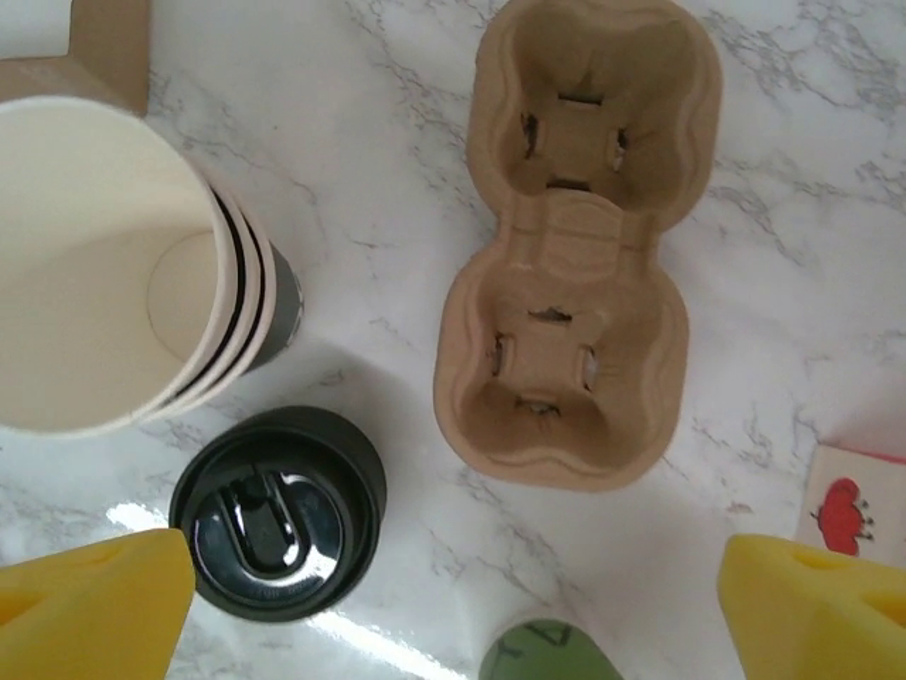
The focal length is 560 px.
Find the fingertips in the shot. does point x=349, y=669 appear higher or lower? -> lower
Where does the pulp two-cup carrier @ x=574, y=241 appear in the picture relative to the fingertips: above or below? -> above
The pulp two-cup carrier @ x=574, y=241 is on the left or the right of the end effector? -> right
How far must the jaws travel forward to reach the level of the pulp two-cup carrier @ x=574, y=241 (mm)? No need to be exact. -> approximately 160 millimeters
